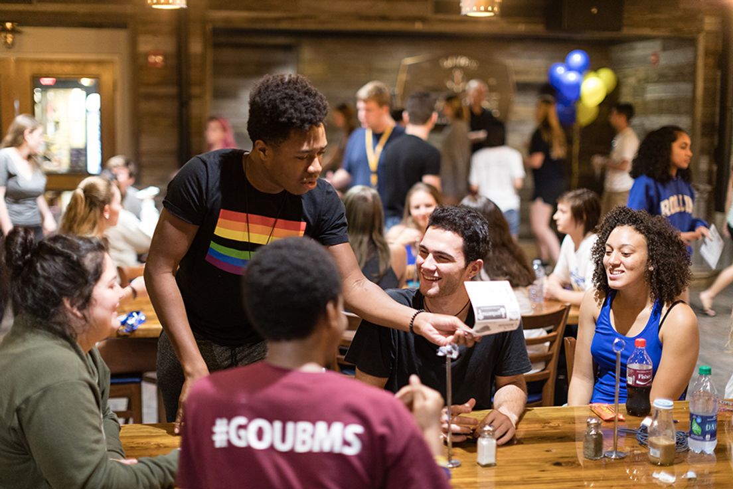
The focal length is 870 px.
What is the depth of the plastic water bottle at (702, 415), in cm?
231.1
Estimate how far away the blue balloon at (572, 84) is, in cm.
947.7
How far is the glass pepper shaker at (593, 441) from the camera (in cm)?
224.6
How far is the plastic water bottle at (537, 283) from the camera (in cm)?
438.3
